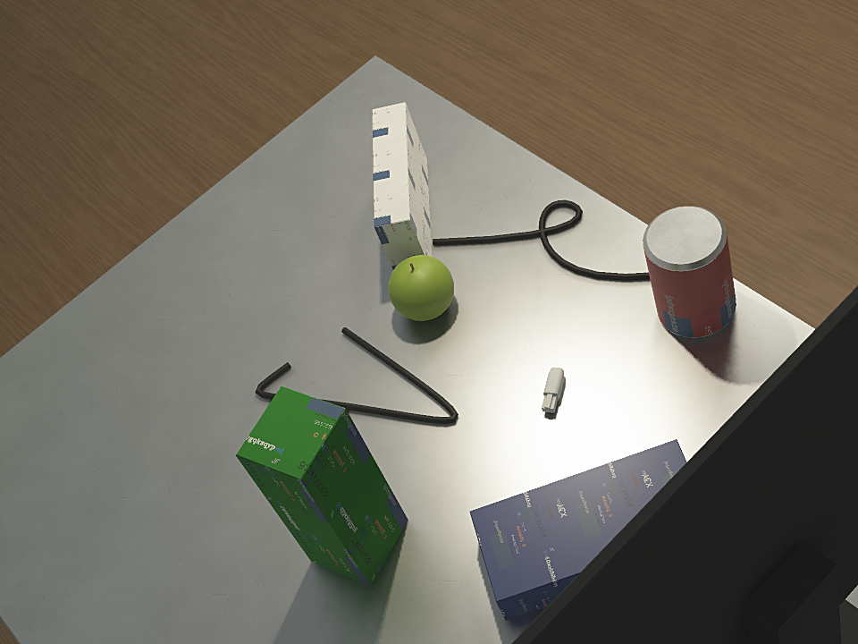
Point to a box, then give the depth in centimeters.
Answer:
(323, 484), 109.6 centimeters

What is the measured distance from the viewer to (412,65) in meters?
2.577

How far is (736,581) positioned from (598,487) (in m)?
0.375

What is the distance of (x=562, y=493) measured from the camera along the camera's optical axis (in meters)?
1.172

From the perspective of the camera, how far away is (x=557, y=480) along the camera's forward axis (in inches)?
46.51

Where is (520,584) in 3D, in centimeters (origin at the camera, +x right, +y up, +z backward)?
(7.6, -21.7, -113.2)

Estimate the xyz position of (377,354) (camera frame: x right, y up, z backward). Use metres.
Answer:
(-0.051, -0.032, -1.355)

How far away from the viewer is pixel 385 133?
55.77 inches

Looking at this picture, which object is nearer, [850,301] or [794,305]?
[850,301]

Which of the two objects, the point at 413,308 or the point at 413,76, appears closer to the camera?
the point at 413,308

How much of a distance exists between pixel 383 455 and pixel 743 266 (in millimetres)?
993

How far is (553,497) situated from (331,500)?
19.6cm

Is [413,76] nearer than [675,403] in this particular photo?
No

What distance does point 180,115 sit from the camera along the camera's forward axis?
266.5 centimetres

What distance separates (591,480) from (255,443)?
29.2cm

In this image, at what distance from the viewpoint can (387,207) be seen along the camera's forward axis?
135.3 cm

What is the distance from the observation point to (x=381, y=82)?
1.602m

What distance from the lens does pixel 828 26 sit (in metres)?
2.358
